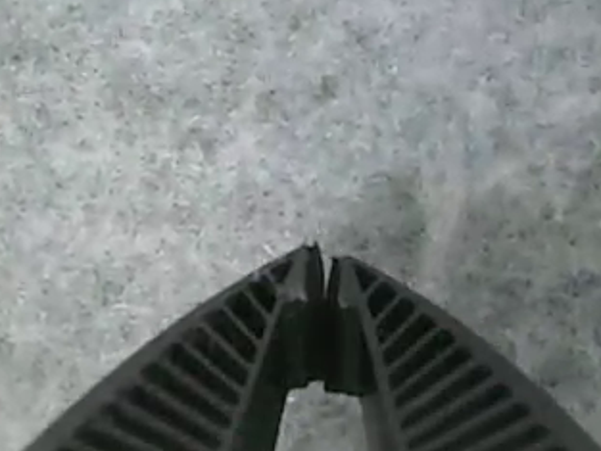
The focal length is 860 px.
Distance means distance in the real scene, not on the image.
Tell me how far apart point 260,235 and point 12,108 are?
0.053 metres

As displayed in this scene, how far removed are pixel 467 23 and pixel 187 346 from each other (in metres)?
0.075

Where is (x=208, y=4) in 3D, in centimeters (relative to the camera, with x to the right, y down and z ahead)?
(-1.7, -4.0, 15.7)

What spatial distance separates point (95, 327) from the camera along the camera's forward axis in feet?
0.497

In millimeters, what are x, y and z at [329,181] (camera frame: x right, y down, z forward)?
(5, -7, 147)

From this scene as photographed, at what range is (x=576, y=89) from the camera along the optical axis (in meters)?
0.140

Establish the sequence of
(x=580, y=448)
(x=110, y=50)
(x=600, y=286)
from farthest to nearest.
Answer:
(x=110, y=50)
(x=600, y=286)
(x=580, y=448)

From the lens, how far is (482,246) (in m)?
0.139

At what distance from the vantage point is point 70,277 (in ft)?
0.505

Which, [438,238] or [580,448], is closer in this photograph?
[580,448]

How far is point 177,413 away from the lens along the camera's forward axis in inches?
3.78

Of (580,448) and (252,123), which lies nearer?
(580,448)

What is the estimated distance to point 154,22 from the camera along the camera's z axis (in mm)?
159

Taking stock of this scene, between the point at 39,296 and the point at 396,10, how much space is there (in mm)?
79

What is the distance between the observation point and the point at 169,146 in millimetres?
154

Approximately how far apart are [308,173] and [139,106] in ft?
0.110

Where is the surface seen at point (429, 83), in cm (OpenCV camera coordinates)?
(2.2, -2.4, 14.6)

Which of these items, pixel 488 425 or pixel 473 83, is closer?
pixel 488 425

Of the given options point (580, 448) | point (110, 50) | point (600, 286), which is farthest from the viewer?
point (110, 50)

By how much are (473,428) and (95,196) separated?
8.8 centimetres

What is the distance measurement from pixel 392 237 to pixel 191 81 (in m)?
0.046

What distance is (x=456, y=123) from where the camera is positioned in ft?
0.471

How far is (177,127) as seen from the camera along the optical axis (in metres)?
0.155
